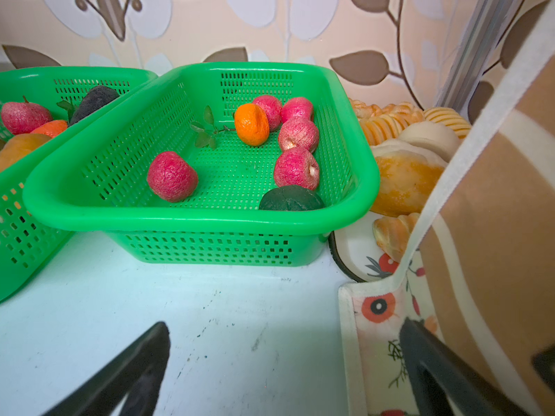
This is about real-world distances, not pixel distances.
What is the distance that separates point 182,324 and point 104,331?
0.200ft

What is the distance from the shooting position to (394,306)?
0.177 meters

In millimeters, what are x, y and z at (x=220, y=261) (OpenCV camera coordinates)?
(-51, 46, 219)

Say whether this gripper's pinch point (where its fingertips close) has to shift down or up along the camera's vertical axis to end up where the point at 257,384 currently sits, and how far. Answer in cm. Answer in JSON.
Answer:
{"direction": "down", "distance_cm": 6.8}

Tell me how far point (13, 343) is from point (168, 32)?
42.8cm

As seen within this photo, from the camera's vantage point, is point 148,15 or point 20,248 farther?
point 148,15

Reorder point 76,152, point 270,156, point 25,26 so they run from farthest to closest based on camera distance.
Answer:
point 25,26 → point 270,156 → point 76,152

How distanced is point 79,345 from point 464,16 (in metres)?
0.624

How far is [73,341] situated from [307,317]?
184 mm

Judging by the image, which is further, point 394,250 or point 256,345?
point 394,250

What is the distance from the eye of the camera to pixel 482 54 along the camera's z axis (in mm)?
369

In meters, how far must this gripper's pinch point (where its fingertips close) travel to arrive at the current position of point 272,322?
0.108

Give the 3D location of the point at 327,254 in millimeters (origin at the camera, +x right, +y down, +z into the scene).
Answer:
(52, 44, 236)

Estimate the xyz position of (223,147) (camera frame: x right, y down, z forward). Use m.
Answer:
(-0.087, -0.094, 0.387)

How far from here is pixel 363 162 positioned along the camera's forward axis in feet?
0.594

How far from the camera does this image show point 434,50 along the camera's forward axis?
0.391 metres

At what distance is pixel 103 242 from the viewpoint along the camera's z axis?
0.839ft

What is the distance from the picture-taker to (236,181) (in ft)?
1.053

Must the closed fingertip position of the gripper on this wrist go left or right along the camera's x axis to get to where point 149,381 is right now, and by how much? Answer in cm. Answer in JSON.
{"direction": "left", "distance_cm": 4.8}

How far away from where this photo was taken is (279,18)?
0.376 meters

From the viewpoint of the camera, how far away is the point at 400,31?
37.7cm

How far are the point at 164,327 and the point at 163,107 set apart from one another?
310 millimetres

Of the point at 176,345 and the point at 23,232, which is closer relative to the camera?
the point at 176,345

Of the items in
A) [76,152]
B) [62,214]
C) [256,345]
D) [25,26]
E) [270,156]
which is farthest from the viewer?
[25,26]

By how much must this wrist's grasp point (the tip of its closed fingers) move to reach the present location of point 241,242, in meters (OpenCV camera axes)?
(-0.030, -0.023, 0.090)

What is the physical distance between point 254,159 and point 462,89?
0.397m

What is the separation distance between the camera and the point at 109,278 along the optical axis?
0.744ft
